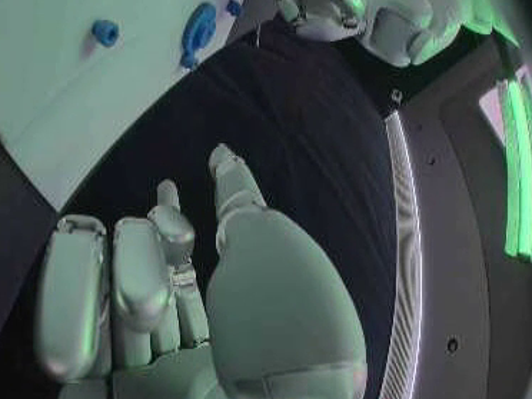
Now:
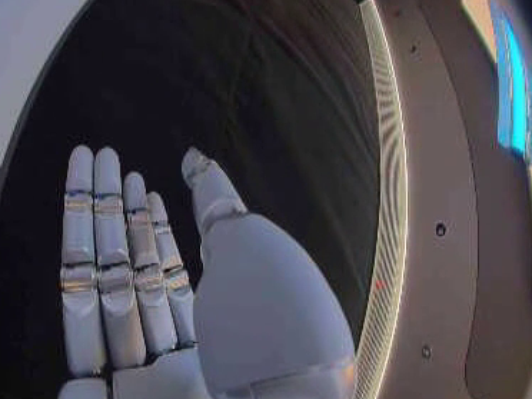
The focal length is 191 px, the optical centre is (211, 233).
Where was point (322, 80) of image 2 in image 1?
[345, 198]
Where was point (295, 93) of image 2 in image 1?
[318, 209]
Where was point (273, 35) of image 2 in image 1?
[304, 151]
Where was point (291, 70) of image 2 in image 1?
[316, 187]
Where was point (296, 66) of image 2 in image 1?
[322, 183]
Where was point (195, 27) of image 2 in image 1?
[235, 134]
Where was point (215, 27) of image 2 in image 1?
[253, 137]
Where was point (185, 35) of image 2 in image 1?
[226, 139]
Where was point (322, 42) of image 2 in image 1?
[348, 159]
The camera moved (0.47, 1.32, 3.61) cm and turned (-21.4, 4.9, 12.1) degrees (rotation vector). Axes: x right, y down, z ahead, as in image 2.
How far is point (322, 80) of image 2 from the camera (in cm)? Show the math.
Match in image 1: (345, 198)
Lens distortion: too large to triangulate
Depth by eye: about 79.6 cm
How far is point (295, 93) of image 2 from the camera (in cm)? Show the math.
Match in image 1: (318, 209)
Lens distortion: too large to triangulate
Depth by eye: about 72.1 cm
